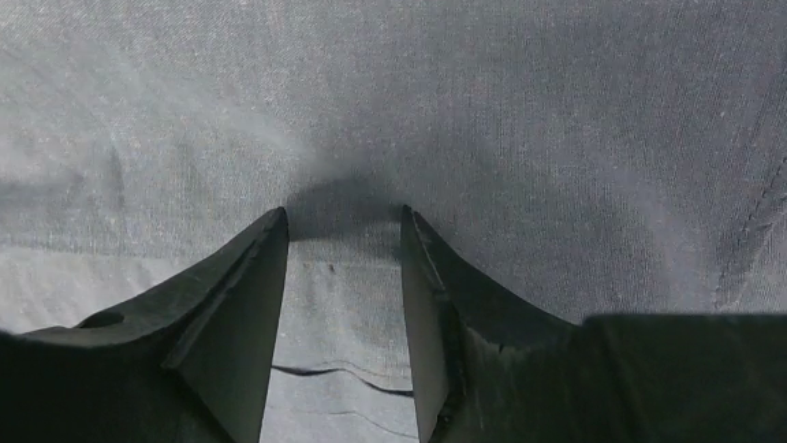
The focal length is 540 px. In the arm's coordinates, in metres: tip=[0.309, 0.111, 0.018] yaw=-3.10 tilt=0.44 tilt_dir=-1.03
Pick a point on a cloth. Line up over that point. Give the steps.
Cloth: pixel (530, 51)
Spot straight below the gripper: (342, 220)
Offset right in the image: about 0.044 m
Offset up in the image: about 0.051 m
Image right, in the arm's axes = (cos(yaw), sin(yaw)) = (cos(-3.10), sin(-3.10)) = (-0.999, -0.042)
Image up, in the arm's axes = (-sin(yaw), cos(yaw)) = (0.042, -0.999)
Move = offset right * image right + offset up * image up = 0.044 * (-0.999, -0.042) + 0.051 * (0.042, -0.999) = (-0.042, -0.053) m
Goal = tip + move = (0.309, 0.111) + (-0.042, -0.053) = (0.267, 0.058) m
Length of the move = sqrt((-0.042)^2 + (-0.053)^2) = 0.068 m
Already lined up (within 0.02 m)? 0.068 >= 0.02, so no
